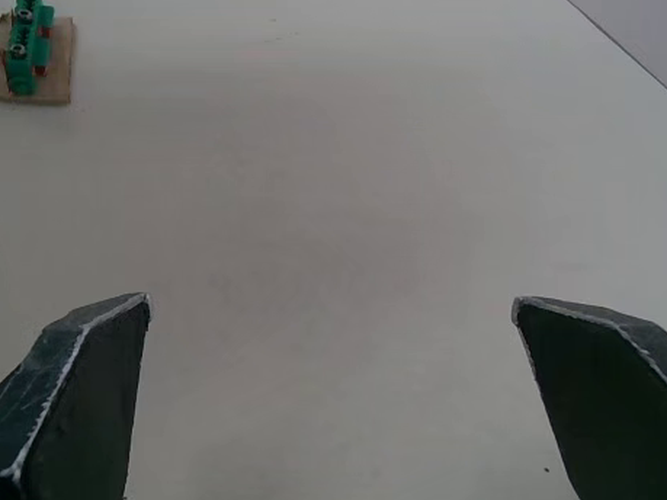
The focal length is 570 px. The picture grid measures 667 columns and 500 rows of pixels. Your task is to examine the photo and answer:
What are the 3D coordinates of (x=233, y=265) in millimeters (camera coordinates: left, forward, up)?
(31, 176, -5)

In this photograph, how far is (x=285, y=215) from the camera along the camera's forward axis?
0.634ft

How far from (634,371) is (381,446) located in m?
0.086

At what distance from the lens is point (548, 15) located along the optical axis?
0.341 meters

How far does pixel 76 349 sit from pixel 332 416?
92mm

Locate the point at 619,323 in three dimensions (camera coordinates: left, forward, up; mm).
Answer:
(-38, 78, -10)

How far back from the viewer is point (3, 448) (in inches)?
2.24

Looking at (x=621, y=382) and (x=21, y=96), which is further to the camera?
(x=21, y=96)

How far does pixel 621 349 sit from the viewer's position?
7.5 centimetres

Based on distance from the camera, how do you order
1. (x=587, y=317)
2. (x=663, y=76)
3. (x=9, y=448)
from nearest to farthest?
(x=9, y=448)
(x=587, y=317)
(x=663, y=76)

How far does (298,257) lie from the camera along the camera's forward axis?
0.184 metres

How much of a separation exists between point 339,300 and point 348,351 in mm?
18

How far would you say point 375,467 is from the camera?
0.467 feet

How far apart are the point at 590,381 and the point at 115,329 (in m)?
0.069

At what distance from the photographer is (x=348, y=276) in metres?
0.184

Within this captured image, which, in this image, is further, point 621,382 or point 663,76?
point 663,76

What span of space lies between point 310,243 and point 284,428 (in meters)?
0.066

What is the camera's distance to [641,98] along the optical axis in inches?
12.01

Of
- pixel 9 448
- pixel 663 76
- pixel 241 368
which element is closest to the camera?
pixel 9 448

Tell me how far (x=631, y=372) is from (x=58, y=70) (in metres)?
0.209

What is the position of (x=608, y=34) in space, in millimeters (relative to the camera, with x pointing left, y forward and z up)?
(-161, 344, 127)

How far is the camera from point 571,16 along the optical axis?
34.7 centimetres

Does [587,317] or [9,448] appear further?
[587,317]
